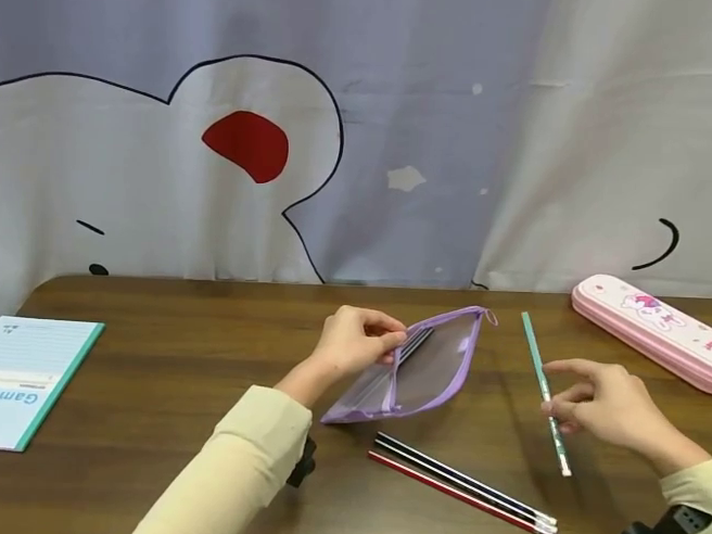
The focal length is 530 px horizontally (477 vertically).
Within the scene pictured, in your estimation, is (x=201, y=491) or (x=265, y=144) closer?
(x=201, y=491)

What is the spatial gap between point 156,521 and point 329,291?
49.9 cm

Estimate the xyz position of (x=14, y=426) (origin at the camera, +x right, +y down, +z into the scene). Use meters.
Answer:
(-0.373, 0.191, 0.544)

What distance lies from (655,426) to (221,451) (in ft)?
1.092

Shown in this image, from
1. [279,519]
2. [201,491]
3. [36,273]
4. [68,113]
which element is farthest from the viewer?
[36,273]

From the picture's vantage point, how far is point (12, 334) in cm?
67.2

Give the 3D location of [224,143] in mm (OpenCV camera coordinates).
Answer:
(-155, -160, 636)

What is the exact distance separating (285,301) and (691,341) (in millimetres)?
513

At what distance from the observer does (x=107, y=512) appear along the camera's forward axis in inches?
18.70

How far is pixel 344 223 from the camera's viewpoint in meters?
0.728

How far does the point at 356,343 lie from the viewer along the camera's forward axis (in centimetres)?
47.5

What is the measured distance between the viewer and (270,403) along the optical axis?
1.321ft

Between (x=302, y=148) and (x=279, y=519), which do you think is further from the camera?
(x=302, y=148)

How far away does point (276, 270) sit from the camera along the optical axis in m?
0.786

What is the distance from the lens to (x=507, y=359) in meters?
0.666

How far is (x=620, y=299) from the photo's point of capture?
709mm

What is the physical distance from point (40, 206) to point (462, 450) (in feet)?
2.068

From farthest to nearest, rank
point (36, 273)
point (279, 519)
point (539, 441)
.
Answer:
point (36, 273), point (539, 441), point (279, 519)

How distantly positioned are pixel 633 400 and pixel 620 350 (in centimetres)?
27.5

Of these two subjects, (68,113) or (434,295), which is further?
(434,295)

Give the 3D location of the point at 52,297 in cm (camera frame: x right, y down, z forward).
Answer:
(-43.9, 4.7, 74.4)

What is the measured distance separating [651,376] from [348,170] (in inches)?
18.02

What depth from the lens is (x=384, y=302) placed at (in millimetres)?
770
